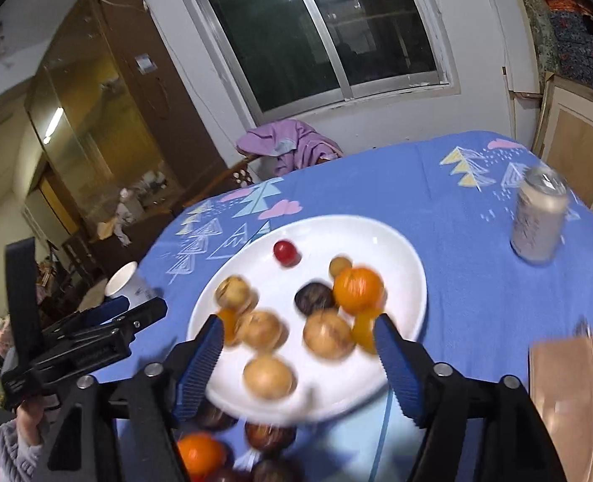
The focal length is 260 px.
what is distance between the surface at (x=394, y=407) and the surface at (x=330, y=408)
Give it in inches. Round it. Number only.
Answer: 2
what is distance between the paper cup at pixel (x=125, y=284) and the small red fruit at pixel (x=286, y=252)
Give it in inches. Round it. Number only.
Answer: 10
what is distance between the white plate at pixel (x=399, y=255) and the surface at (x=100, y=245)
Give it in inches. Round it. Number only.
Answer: 72
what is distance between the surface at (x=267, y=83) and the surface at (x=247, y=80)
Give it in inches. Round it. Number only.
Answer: 5
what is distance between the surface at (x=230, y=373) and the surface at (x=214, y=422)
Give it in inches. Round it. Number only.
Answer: 2
